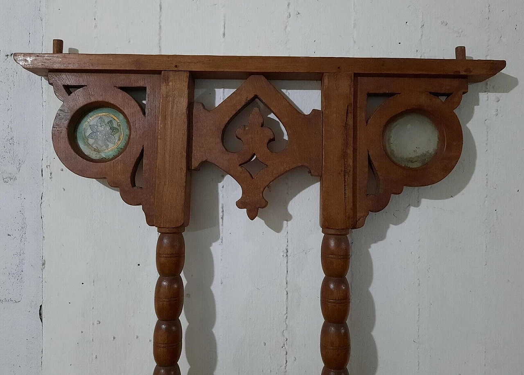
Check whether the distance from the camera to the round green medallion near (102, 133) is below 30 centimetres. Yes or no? No
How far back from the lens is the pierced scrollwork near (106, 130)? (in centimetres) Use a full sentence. The depth of the pierced scrollwork near (106, 130) is 71.4 centimetres.
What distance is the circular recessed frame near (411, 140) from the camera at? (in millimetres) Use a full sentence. The range from the camera to the circular recessed frame near (411, 140) is 719 millimetres.
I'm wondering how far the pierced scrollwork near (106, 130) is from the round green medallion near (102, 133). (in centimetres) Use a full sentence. The round green medallion near (102, 133) and the pierced scrollwork near (106, 130) are 0.6 centimetres apart.
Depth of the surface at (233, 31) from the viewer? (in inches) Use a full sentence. The surface at (233, 31) is at a depth of 29.1 inches.
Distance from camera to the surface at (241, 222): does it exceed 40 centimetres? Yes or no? Yes
